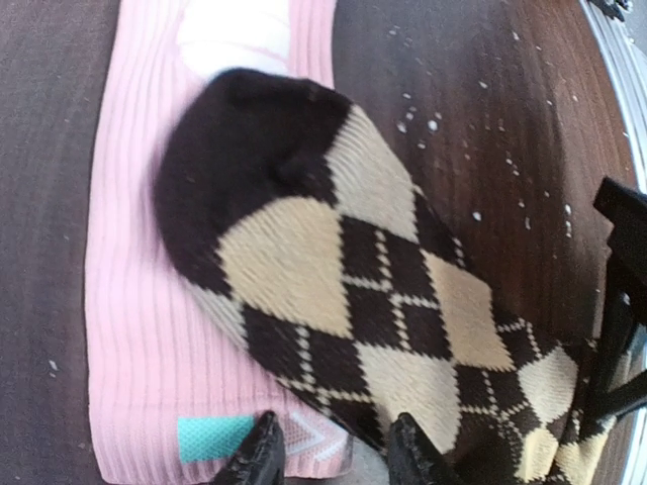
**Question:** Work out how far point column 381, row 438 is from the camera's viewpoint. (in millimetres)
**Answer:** 98mm

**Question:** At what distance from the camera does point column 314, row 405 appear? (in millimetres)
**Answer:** 95mm

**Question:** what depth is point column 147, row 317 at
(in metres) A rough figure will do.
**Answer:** 0.09m

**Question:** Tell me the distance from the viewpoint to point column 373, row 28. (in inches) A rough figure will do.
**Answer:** 5in

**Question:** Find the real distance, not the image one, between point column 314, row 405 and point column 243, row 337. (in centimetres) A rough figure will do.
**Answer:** 3cm

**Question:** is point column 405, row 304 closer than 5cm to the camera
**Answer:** No

